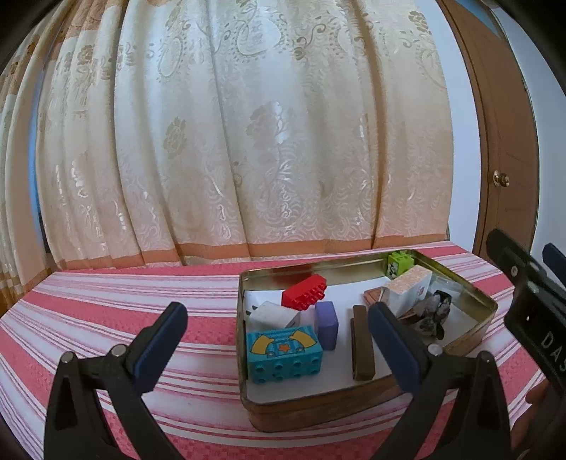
Which side edge of the image, right or left, would the white-and-peach box near 407,288 reach if pushed sideways along the longest route out? Answer: Left.
From the camera's own point of view, is the white-and-peach box near 407,288 toward its right or left? Answer: Right.
